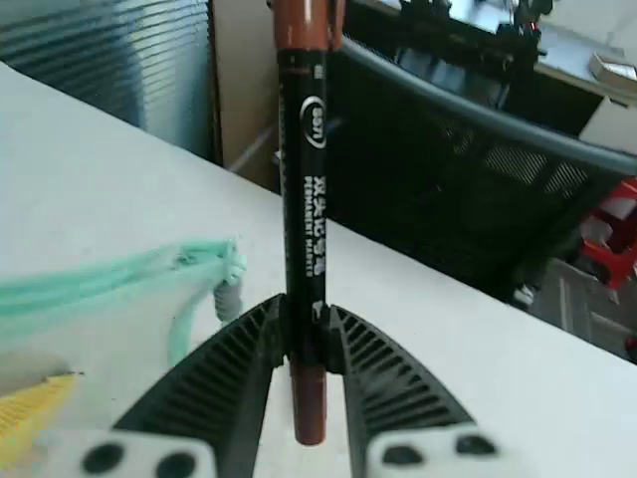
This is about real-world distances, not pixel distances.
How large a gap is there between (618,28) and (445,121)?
1.52 metres

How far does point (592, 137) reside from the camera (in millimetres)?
1685

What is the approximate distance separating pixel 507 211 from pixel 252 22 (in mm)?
882

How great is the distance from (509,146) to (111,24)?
0.82 metres

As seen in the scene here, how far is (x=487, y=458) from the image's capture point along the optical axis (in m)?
0.07

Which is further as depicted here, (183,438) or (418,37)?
(418,37)

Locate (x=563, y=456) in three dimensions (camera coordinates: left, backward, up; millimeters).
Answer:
(-213, -405, -196)

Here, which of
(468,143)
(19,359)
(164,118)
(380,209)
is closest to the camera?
(19,359)

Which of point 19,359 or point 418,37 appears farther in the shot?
point 418,37

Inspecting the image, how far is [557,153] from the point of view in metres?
0.48

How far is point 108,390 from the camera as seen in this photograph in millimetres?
357

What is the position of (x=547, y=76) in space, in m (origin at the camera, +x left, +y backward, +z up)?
(-0.678, -1.389, 0.503)

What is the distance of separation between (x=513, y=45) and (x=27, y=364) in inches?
43.03

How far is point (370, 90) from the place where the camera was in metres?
0.53

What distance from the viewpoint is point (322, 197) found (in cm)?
12.2

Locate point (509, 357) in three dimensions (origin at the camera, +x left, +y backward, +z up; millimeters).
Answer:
(-191, -474, -124)

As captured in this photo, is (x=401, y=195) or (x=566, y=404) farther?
(x=401, y=195)

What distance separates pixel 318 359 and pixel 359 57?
425mm

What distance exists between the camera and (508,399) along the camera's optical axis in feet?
1.43

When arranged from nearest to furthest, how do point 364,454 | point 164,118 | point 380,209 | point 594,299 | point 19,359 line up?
point 364,454 < point 19,359 < point 380,209 < point 164,118 < point 594,299

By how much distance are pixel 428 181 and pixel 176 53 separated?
79.4cm

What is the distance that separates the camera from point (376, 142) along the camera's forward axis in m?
0.61

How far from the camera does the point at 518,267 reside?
67.7cm
